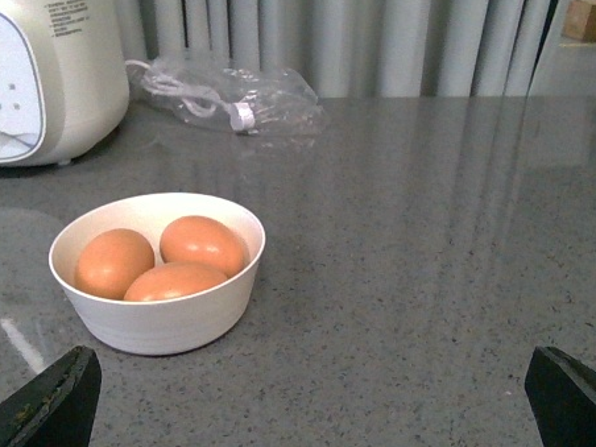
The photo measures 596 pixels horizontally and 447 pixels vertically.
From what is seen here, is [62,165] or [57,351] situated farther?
[62,165]

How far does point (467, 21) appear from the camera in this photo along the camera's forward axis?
0.69 metres

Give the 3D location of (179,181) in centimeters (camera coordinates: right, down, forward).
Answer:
(-10.7, -3.8, 47.1)

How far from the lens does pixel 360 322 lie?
300 mm

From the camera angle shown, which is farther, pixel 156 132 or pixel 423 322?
pixel 156 132

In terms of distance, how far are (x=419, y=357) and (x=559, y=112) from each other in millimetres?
506

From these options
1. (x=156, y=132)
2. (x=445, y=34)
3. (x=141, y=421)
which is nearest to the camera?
(x=141, y=421)

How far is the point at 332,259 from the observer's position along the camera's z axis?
0.36 metres

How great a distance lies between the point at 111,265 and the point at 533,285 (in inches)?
10.06

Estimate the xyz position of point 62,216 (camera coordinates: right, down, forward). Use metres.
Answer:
(-0.186, -0.005, 0.402)

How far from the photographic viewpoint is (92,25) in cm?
45.7

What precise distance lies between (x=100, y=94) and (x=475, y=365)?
396 millimetres

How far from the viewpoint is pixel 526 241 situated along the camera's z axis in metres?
0.39

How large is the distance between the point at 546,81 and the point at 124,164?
58.2cm

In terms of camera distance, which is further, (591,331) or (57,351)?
(591,331)

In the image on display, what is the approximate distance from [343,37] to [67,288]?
54.8 centimetres

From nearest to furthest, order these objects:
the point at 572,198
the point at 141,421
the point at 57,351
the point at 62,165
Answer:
the point at 141,421 → the point at 57,351 → the point at 572,198 → the point at 62,165

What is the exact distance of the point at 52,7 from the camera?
0.41 meters

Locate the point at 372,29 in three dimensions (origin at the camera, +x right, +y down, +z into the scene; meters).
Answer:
(0.097, -0.256, 0.712)

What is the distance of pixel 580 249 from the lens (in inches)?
14.91

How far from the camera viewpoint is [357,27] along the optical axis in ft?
2.29

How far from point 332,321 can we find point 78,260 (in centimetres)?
14.7

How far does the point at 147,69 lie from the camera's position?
675mm
